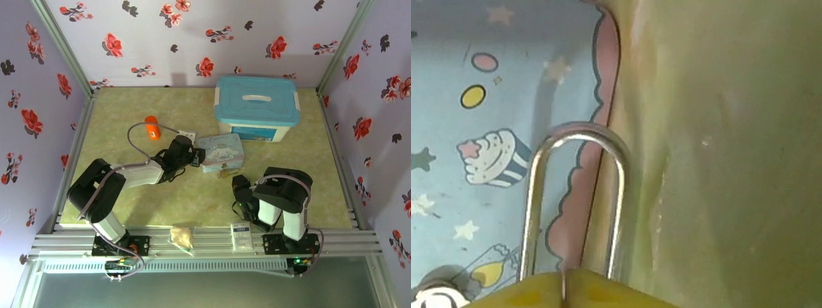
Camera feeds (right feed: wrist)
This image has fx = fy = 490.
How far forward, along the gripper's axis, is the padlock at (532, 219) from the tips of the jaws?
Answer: 26 mm
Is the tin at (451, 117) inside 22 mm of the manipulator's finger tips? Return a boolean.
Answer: False
